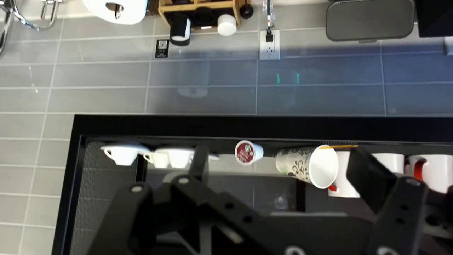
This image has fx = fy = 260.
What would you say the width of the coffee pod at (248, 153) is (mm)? 57 mm
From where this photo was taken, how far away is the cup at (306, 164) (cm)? 51 cm
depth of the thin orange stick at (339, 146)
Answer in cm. 51 cm
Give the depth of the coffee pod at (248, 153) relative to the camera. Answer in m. 0.51 m
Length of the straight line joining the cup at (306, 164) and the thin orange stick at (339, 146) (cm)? 8 cm
